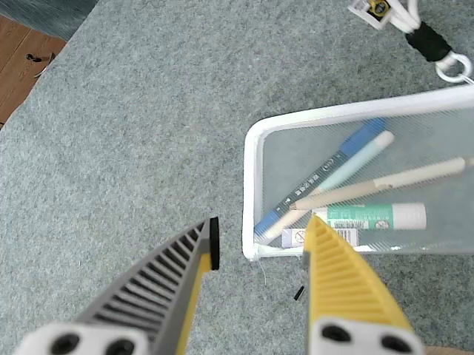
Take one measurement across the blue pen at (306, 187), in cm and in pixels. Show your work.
Actual size ≈ 14.6 cm
Endpoints: (254, 237), (382, 118)
Apparent size = sqrt((382 - 254)^2 + (237 - 118)^2) = 175 px
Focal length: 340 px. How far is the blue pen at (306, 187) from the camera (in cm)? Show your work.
Distance from the camera = focal length * actual size / apparent size = 340 * 14.6 / 175 = 28.4 cm
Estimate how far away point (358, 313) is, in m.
0.08
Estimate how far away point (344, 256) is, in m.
0.10
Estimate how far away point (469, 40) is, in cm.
27.2
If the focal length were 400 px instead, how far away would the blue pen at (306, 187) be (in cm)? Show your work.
Distance from the camera = focal length * actual size / apparent size = 400 * 14.6 / 175 = 33.4 cm
